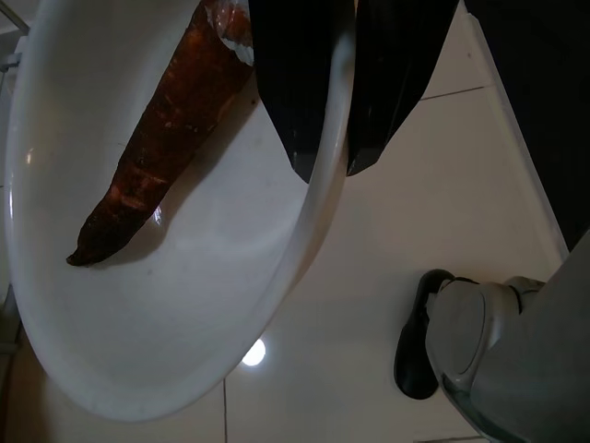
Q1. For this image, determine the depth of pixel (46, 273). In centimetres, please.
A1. Looks like 14.9 centimetres.

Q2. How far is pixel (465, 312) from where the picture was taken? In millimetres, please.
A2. Estimated at 280 millimetres.

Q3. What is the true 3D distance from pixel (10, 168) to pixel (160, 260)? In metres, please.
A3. Just about 0.080 metres.

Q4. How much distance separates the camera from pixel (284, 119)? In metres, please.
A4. Pixel (284, 119) sits about 0.073 metres away.

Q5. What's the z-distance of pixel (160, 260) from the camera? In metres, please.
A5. 0.149 metres.

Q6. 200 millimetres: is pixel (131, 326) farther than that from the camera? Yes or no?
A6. no

